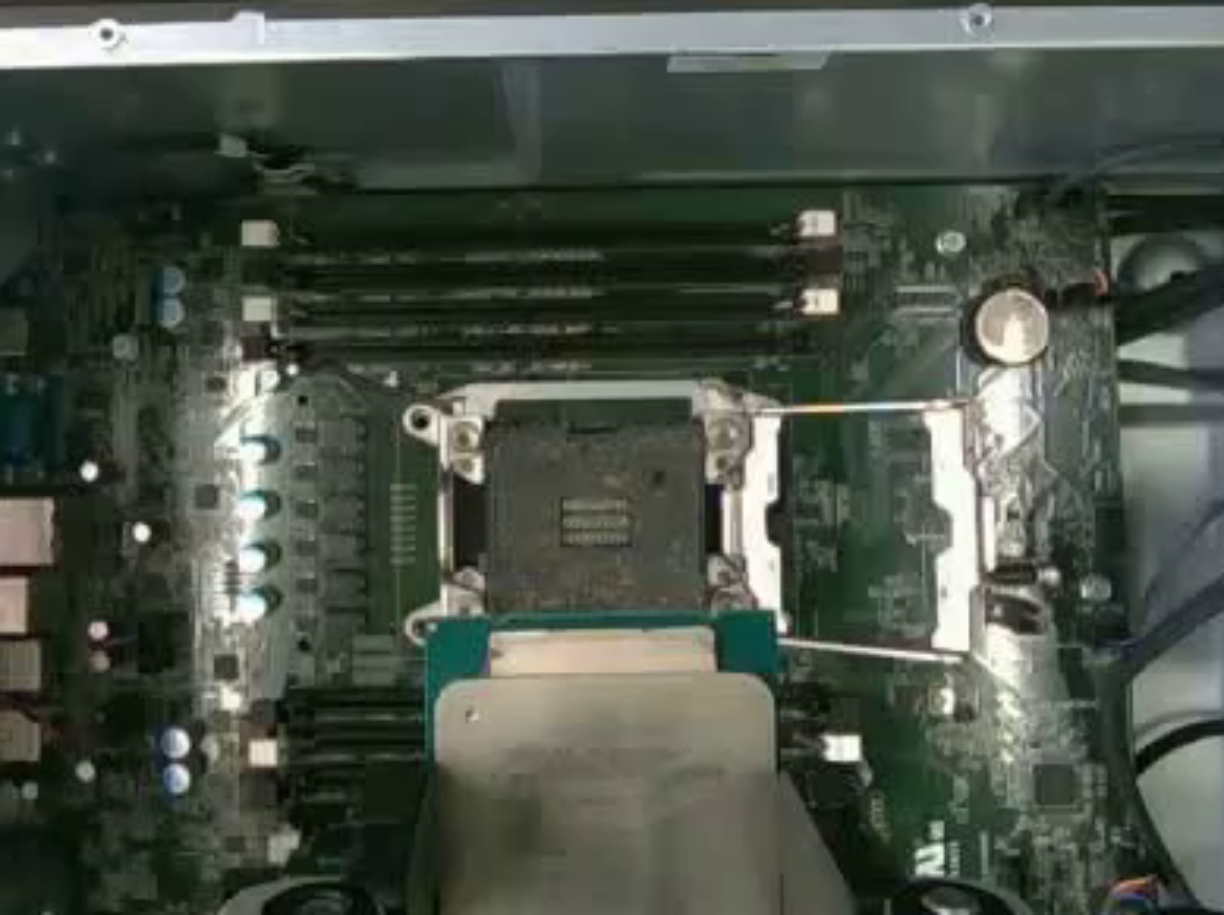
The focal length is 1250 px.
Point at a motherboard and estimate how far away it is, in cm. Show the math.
Pixel: (322, 422)
Opposite edges: (52, 564), (1112, 556)
Apparent span = √((1112 − 52)² + (564 − 556)²) = 1060 px
True span ≈ 28.3 cm
Depth = focal length × true span / apparent span = 1250 × 28.3 / 1060 = 33.4 cm
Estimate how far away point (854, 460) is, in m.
0.338
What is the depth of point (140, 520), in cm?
33.8
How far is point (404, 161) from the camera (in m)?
0.330
